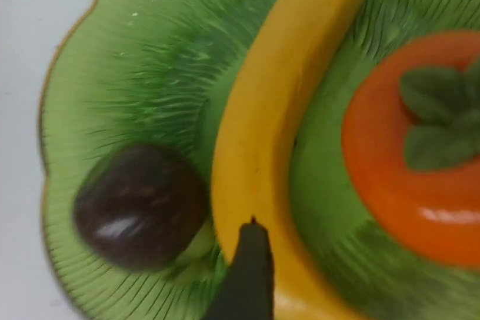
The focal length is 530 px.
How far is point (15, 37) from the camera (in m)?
0.378
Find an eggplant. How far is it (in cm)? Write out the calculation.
Pixel: (141, 214)
Opposite edges: (78, 232), (204, 184)
Span in the image = sqrt((204 - 78)^2 + (232 - 184)^2) = 135 px
True span: about 6.3 cm
Distance = focal length * true span / span in the image = 530 * 6.3 / 135 = 24.7 cm
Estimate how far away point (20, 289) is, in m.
0.336
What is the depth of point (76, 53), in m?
0.297
